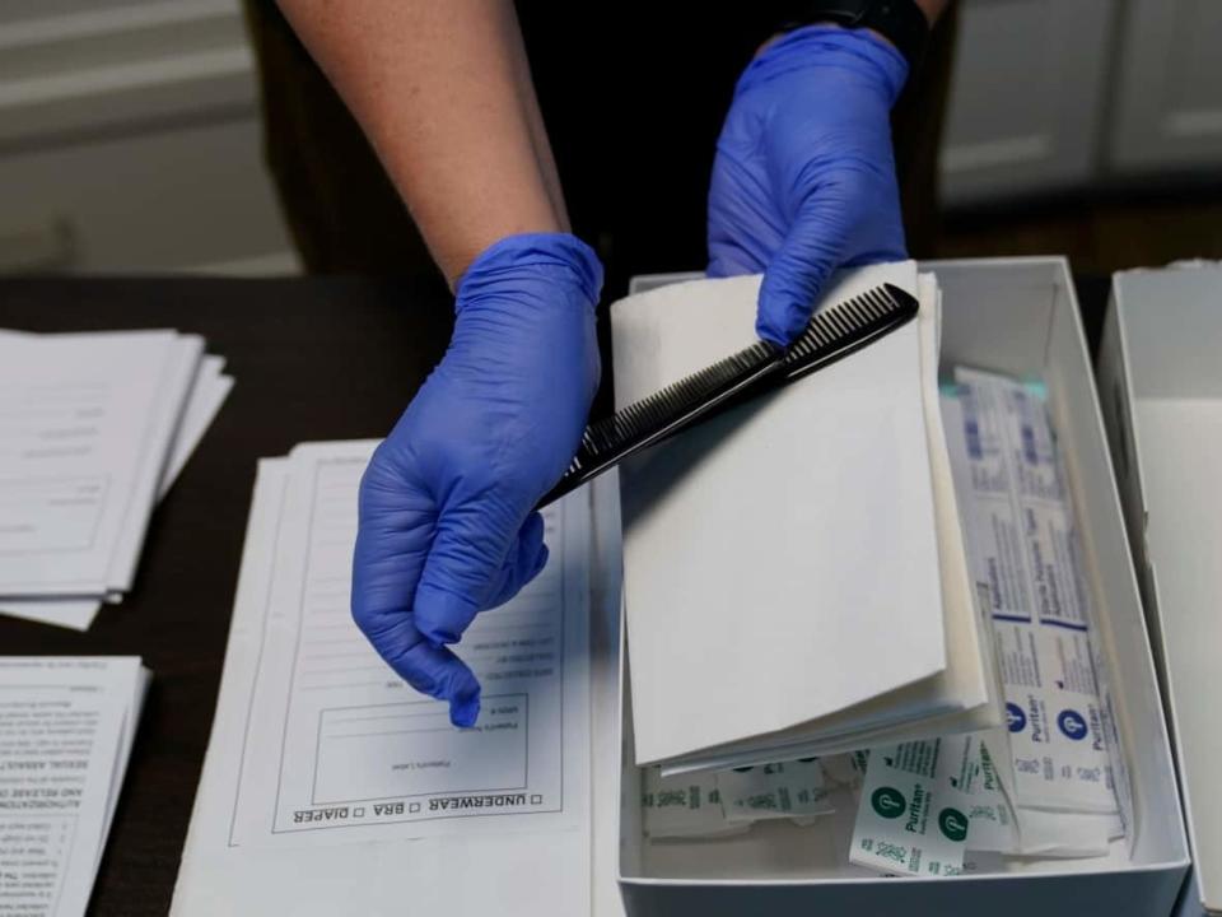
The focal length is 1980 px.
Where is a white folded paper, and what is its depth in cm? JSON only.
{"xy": [792, 545], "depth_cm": 73.3}
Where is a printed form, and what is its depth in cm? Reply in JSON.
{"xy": [386, 726], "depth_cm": 83.3}
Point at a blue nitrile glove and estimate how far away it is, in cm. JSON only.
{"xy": [479, 462], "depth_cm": 75.8}
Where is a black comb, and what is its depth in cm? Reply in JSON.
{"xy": [735, 380], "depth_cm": 77.3}
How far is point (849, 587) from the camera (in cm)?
71.0
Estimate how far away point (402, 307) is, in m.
1.02
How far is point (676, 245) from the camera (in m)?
1.09
